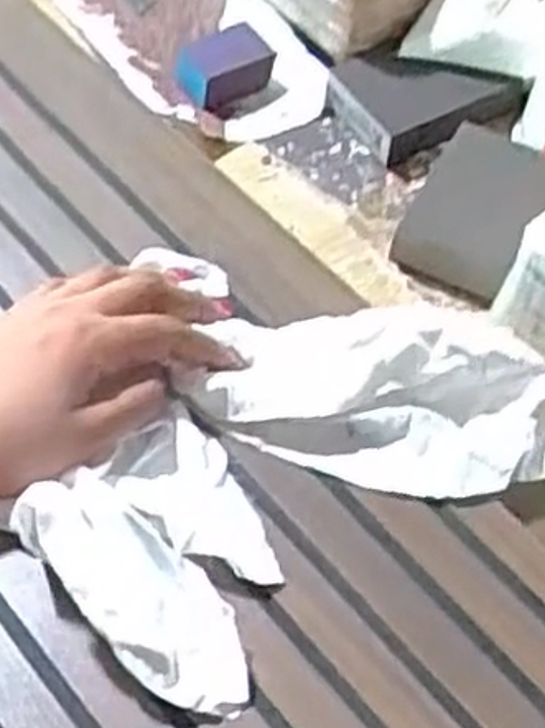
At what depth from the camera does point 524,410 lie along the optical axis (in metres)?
0.53

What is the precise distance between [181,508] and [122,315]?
0.09 metres

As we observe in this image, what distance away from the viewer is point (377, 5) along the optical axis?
720 millimetres

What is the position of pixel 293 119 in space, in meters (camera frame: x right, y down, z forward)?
(0.013, -0.154, 0.738)

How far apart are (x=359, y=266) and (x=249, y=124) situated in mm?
138

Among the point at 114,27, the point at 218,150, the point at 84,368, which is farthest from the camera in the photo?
the point at 114,27

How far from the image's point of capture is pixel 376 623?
47.7 centimetres

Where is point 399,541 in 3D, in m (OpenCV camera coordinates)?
(0.058, 0.081, 0.501)

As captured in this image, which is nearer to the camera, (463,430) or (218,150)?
(463,430)

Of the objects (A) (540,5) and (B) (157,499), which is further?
(A) (540,5)

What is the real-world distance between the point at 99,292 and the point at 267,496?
4.82 inches

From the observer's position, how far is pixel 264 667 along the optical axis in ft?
1.49

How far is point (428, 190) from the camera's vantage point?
27.29 inches

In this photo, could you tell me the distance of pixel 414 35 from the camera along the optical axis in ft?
2.38

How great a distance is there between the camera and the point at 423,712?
0.46 metres

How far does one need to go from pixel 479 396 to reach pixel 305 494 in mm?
99

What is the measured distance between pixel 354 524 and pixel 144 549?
10.1 centimetres

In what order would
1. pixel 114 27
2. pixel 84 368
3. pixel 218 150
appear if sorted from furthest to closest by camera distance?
pixel 114 27
pixel 218 150
pixel 84 368

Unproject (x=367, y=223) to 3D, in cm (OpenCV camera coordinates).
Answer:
(5.6, -8.2, 68.0)

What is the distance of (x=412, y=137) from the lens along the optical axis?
2.316 feet

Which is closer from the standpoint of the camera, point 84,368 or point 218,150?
point 84,368

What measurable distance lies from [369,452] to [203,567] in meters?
0.10

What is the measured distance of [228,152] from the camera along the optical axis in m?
0.71
